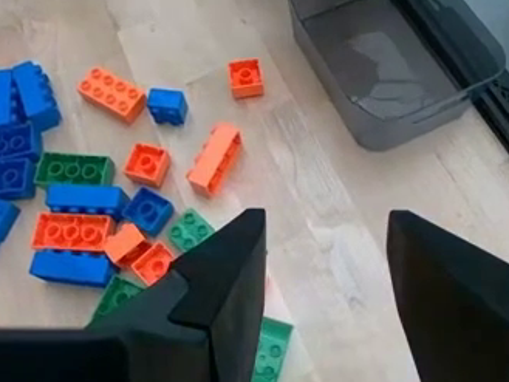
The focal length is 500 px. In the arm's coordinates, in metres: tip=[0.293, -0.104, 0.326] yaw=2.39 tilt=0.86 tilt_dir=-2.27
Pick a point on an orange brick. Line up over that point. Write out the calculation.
Orange brick: at (105, 90)
Where the gripper would land: (324, 362)
Error right in the image ≈ -0.209 m
Error up in the image ≈ 0.245 m
Image right, in the arm's axes = (cos(yaw), sin(yaw)) = (cos(2.39), sin(2.39)) = (-0.731, 0.683)
Image up, in the arm's axes = (-sin(yaw), cos(yaw)) = (-0.683, -0.731)
Move = error right × image right + error up × image up = -0.209 × (-0.731, 0.683) + 0.245 × (-0.683, -0.731) = (-0.015, -0.322) m
New position = tip + move = (0.293, -0.104) + (-0.015, -0.322) = (0.278, -0.426) m
Length of the move = √((-0.015)² + (-0.322)²) = 0.322 m
Lined up before moving (within 0.02 m)? 0.322 ≥ 0.02, so no
